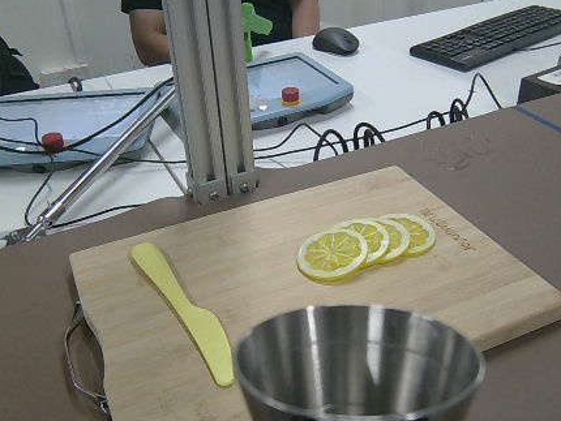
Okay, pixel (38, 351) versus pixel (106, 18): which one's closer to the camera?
pixel (38, 351)
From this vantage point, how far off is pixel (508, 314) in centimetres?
43.0
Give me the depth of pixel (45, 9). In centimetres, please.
224.8
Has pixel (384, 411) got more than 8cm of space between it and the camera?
yes
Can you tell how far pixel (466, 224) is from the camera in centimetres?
52.7
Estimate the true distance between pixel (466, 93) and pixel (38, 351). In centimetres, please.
86.2
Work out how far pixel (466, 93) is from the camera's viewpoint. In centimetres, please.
107.2
